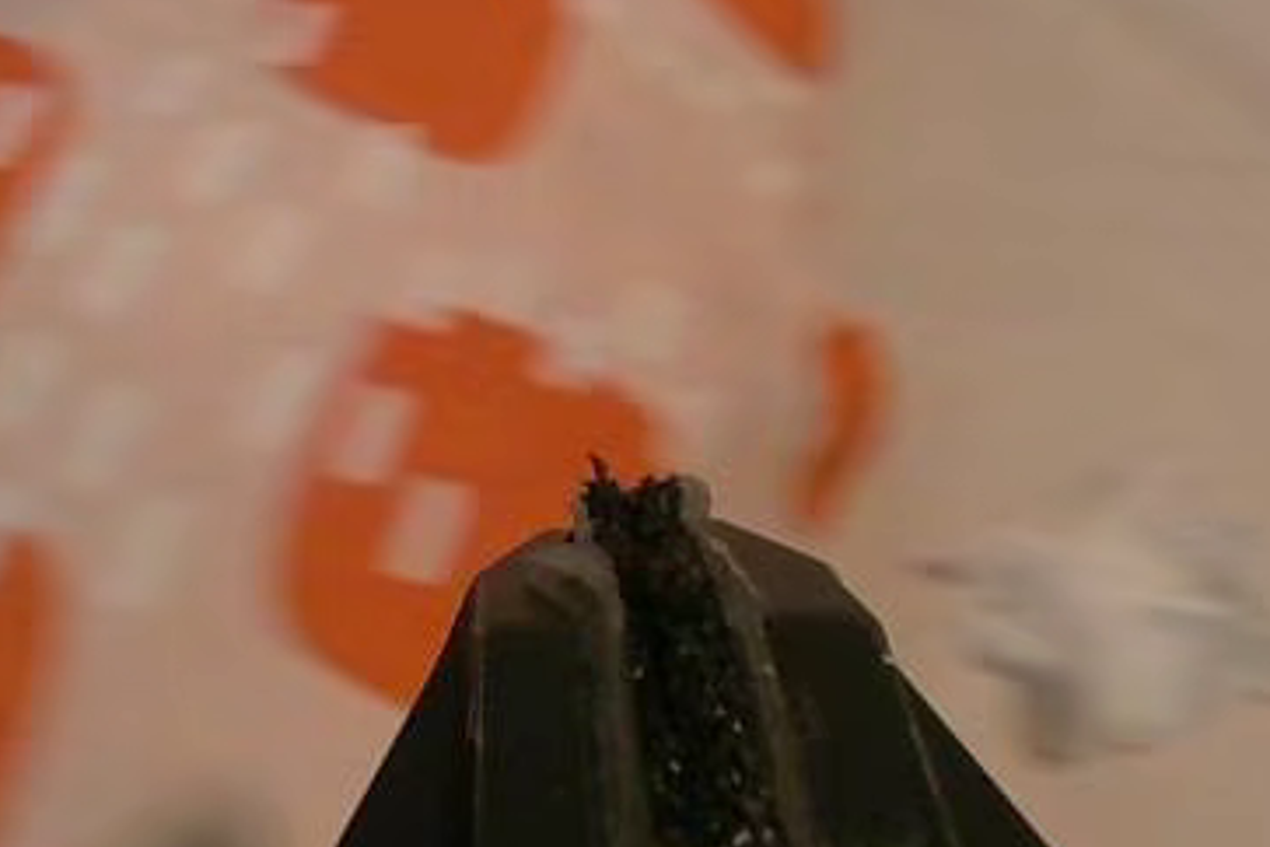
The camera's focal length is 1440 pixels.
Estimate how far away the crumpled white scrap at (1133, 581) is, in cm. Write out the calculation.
Real size ~ 6.2 cm
Endpoints: (1106, 500), (1183, 725)
Size in pixels = sqrt((1183 - 1106)**2 + (725 - 500)**2) = 238 px
Distance = focal length * real size / size in pixels = 1440 * 6.2 / 238 = 37.5 cm
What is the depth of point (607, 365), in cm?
24.0
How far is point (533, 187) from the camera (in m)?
0.25
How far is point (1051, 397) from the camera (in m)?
0.40
